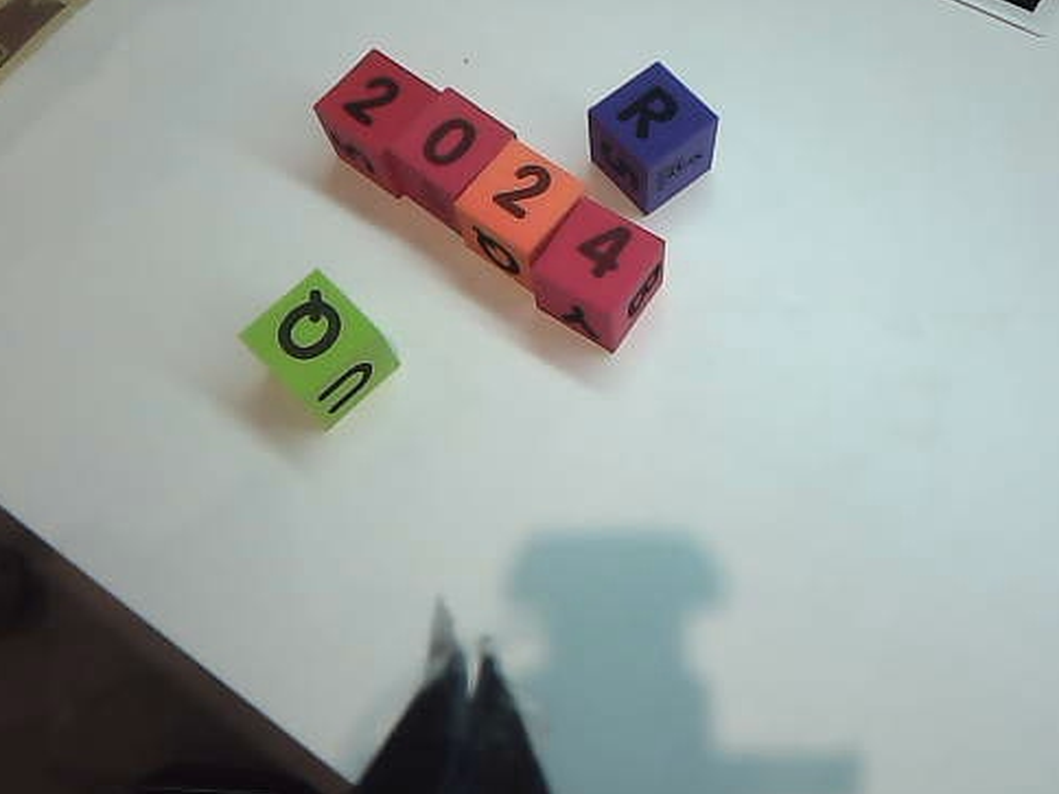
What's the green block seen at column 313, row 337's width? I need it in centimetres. around 6.5 cm
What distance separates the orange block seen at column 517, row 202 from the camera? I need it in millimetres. around 517 mm
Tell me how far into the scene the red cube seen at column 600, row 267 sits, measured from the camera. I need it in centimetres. around 49.9 cm
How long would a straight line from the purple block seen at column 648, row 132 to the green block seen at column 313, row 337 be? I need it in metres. around 0.204 m
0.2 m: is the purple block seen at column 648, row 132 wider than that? no
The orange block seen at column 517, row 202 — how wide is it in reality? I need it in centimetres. around 5.1 cm
